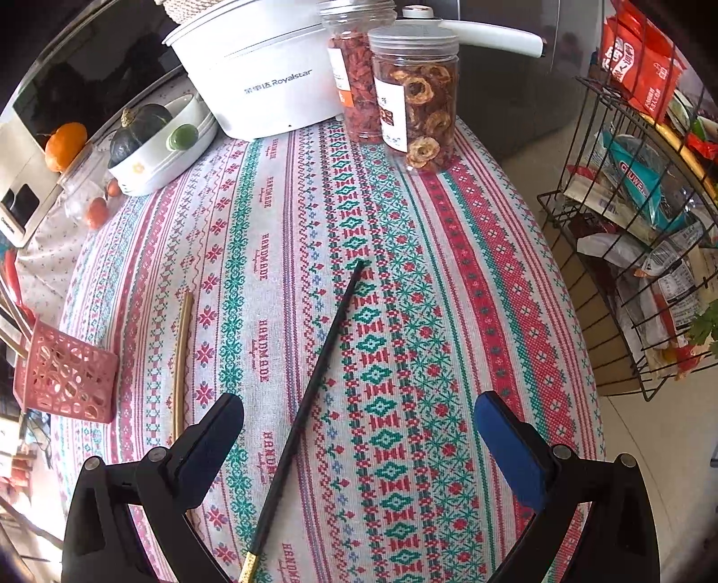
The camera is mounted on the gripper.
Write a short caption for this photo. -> A robot gripper reaches over a patterned tablecloth with kitchen items around it.
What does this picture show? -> It shows a table with a colourful striped cloth, two thin sticks lying on it, a white electric pot and jars at the back, a pink basket on the left and a wire rack of packets on the right.
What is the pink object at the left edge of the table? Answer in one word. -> Basket
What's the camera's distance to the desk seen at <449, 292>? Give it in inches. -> 6.2
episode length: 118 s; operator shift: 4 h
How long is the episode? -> 118 s
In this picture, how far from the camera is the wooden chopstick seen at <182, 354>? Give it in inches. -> 6.6
